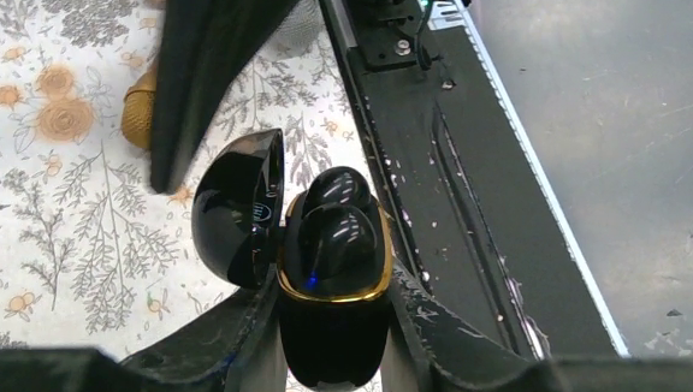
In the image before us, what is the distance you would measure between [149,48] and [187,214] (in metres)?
0.170

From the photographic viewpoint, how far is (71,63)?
1.464 ft

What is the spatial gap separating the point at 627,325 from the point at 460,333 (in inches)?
14.13

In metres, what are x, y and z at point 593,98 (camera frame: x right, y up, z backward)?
(0.229, 0.091, -0.480)

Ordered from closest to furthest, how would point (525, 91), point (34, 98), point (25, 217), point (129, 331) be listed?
point (129, 331) < point (25, 217) < point (34, 98) < point (525, 91)

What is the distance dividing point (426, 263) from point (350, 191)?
29.0 cm

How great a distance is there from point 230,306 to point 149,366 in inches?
1.27

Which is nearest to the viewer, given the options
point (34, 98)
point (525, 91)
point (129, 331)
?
point (129, 331)

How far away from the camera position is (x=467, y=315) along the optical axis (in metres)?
0.379

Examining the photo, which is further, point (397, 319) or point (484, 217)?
point (484, 217)

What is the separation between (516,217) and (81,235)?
33.4cm

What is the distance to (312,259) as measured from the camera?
9.8 centimetres

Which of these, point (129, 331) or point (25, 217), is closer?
point (129, 331)

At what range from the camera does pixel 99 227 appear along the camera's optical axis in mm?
382

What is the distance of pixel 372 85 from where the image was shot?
1.514 ft

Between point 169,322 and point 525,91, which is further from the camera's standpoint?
point 525,91

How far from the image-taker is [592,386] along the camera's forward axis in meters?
0.032

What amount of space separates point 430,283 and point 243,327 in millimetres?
311

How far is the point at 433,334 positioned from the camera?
0.288 feet

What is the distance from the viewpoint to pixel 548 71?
48.9 centimetres

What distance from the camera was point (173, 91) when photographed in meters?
0.097

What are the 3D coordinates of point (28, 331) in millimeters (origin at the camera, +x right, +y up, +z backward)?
(-216, -92, -345)

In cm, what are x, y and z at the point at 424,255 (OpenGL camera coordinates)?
(5.9, -4.6, -39.6)
